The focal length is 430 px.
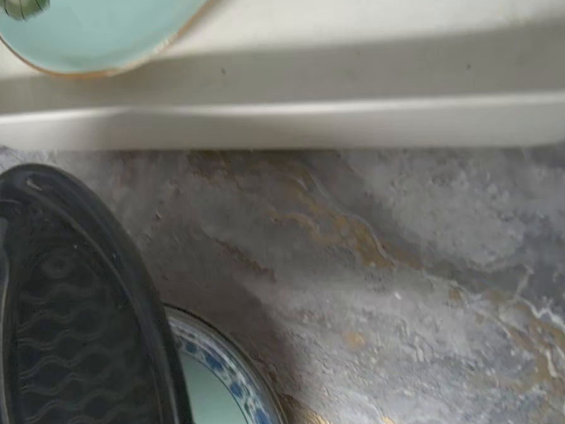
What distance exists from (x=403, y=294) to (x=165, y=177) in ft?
0.454

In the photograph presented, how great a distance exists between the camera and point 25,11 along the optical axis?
0.239 meters

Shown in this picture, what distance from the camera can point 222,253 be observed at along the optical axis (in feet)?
0.756

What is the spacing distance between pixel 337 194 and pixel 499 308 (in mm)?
84

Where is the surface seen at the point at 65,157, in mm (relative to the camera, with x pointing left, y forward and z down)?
(141, 256, -34)

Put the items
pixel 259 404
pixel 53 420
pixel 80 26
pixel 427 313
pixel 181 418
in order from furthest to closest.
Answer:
1. pixel 80 26
2. pixel 427 313
3. pixel 259 404
4. pixel 53 420
5. pixel 181 418

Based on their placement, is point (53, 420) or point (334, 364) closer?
point (53, 420)

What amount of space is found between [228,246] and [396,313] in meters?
0.089

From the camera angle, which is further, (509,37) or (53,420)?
(509,37)

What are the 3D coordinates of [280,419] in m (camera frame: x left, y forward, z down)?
(0.002, 0.188, 0.088)

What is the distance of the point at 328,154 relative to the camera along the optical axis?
0.747ft

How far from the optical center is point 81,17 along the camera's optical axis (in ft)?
0.766

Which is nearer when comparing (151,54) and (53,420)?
(53,420)

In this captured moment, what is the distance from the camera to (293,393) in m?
0.214

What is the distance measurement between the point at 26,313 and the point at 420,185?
18.1 centimetres

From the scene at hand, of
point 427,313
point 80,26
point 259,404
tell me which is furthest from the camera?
point 80,26

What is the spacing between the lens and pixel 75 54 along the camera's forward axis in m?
0.229

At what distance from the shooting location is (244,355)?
7.76 inches

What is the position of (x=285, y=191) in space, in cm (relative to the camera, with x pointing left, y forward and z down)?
(0.1, 22.9, -0.9)

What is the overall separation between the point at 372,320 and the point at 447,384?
40 mm

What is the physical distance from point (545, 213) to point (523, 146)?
0.028m

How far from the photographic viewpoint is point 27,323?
0.141 m

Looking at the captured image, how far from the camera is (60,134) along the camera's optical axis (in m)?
0.203
